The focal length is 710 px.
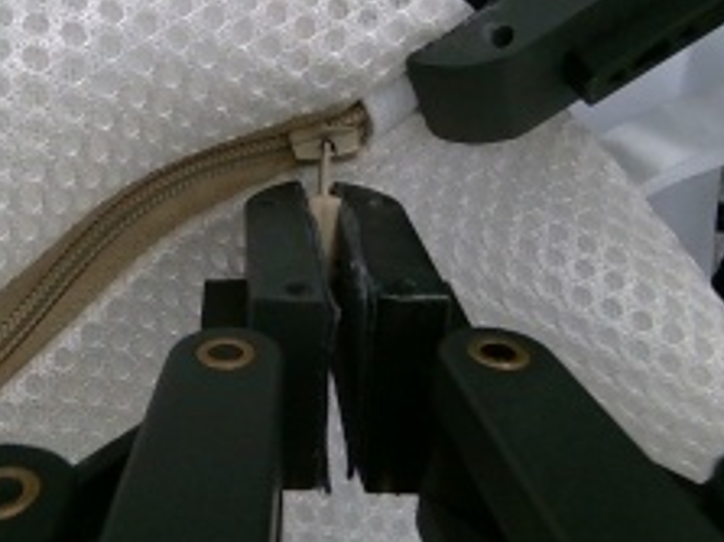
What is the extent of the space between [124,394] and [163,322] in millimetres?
14

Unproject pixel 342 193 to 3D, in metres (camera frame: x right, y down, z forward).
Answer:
(-0.003, -0.012, 0.109)

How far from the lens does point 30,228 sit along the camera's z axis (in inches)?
3.94

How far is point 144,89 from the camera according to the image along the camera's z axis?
0.369 ft

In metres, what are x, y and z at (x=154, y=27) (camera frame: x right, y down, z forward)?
(-0.035, -0.041, 0.113)

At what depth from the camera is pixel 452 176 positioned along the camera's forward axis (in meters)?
0.144

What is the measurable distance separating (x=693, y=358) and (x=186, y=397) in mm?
97

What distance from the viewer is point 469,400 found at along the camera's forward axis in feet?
0.227

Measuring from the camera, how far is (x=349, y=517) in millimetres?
137

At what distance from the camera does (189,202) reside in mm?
120

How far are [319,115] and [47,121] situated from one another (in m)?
0.046

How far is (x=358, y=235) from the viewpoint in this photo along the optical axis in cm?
9.4

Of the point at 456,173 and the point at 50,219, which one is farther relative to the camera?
the point at 456,173

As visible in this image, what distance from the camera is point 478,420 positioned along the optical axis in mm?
67

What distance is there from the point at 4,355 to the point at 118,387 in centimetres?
2.1

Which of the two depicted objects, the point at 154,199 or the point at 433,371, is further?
the point at 154,199

